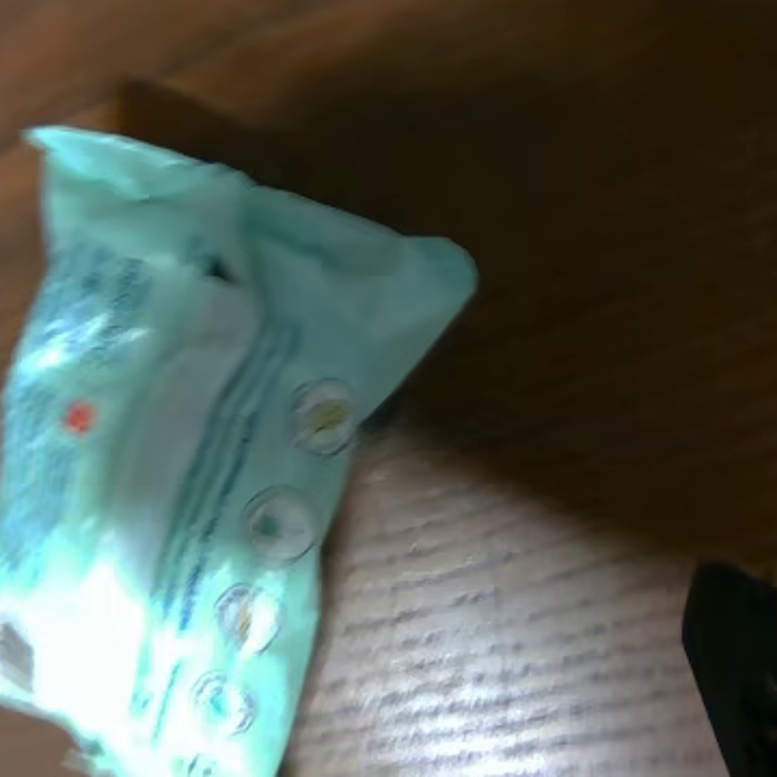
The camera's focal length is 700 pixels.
Prompt: How far sideways, vertically and forward or back is the packet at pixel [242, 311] from the tool tip in inches?
Response: 0.5 inches to the left, 1.3 inches up, 1.6 inches forward.

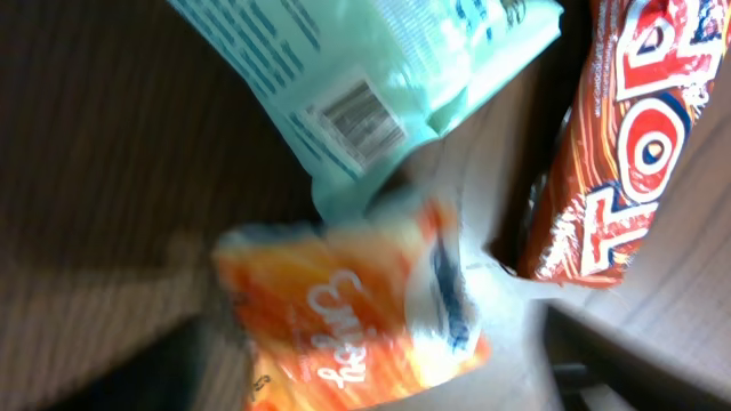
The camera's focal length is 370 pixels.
Prompt: How far sideways, vertically and forward or back is the packet at pixel [660, 38] from the tool tip in inches?
Response: 3.4 inches to the right, 2.8 inches up, 1.8 inches forward.

